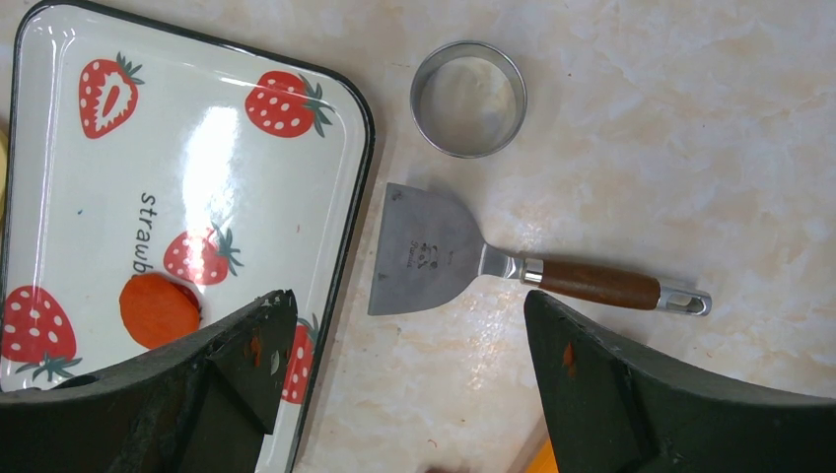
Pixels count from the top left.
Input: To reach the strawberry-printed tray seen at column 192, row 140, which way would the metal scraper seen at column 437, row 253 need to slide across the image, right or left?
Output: left
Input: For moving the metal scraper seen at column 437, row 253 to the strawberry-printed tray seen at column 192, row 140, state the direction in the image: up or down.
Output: up
